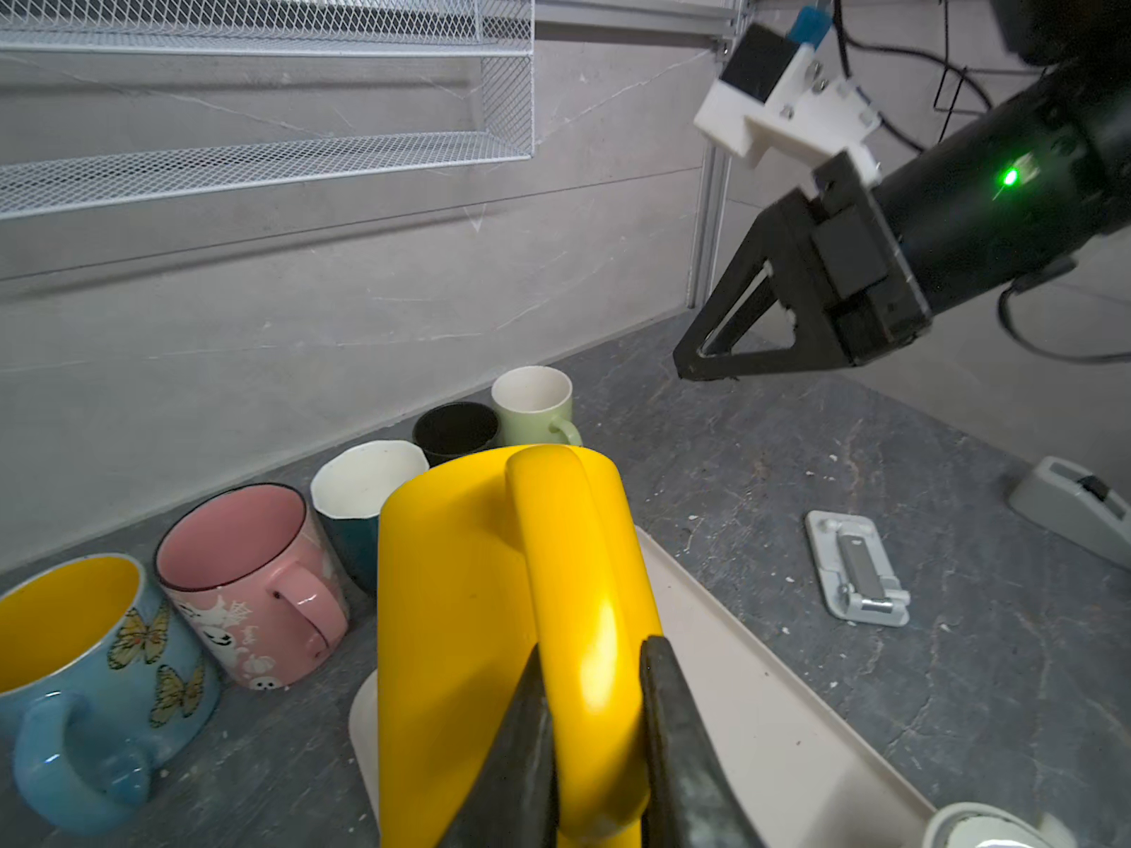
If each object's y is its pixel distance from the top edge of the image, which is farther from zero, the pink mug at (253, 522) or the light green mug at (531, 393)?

the pink mug

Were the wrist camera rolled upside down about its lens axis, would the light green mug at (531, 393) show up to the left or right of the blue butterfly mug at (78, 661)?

left

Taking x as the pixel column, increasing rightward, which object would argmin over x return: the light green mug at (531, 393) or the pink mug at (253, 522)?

the pink mug

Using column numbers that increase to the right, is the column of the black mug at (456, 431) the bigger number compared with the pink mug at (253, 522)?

yes

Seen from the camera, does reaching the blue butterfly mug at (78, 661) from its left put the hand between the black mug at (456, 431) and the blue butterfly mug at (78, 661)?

no

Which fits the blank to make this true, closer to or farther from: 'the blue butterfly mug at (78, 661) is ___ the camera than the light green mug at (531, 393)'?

closer to

